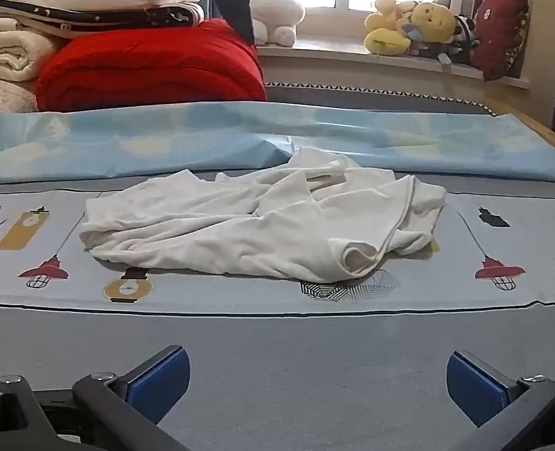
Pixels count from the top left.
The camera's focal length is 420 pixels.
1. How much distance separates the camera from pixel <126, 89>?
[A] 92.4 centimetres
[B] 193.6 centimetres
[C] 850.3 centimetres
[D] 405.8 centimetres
A
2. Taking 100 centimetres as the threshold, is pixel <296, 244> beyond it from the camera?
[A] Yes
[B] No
B
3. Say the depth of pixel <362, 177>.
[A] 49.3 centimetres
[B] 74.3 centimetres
B
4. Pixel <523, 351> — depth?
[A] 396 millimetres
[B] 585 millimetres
A
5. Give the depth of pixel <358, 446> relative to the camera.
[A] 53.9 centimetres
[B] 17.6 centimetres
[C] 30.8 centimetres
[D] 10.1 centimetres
C
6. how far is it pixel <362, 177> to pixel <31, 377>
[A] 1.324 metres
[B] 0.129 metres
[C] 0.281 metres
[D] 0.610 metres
D
